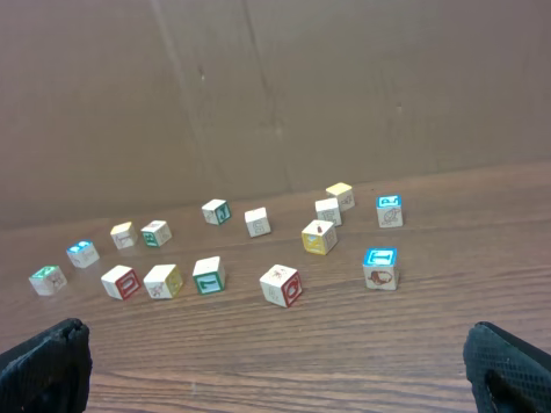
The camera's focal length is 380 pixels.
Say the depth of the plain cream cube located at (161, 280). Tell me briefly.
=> Roughly 17.5 inches from the viewpoint.
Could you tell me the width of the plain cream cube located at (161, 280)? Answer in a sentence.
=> I'd estimate 1.8 inches.
